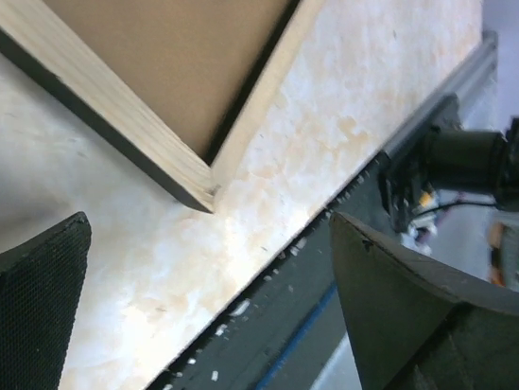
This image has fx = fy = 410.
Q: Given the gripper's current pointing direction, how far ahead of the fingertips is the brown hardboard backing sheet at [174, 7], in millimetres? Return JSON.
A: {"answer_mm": 82}
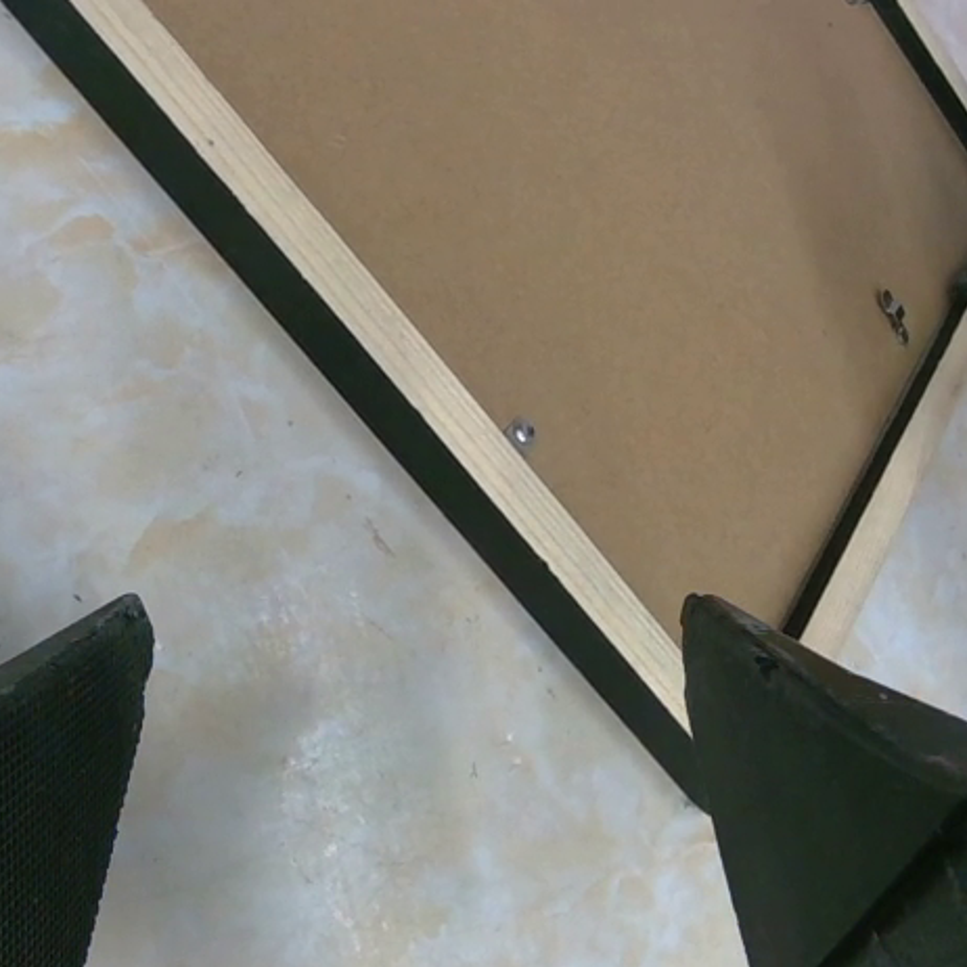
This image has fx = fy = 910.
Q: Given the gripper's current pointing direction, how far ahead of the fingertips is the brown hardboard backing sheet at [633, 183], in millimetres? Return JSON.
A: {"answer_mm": 171}
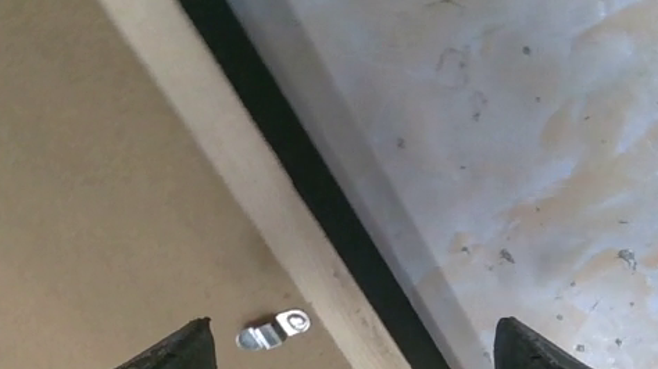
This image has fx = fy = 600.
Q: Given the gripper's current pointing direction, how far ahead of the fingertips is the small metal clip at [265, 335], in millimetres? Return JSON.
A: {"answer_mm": 13}
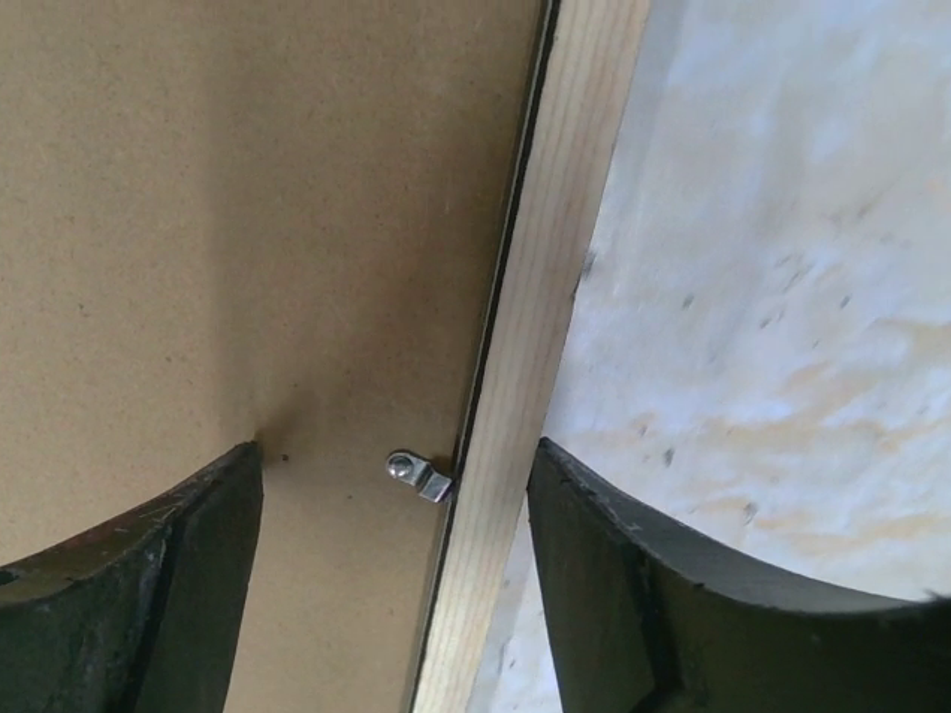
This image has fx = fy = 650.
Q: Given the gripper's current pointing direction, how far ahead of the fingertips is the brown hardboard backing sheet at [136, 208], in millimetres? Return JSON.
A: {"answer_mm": 27}
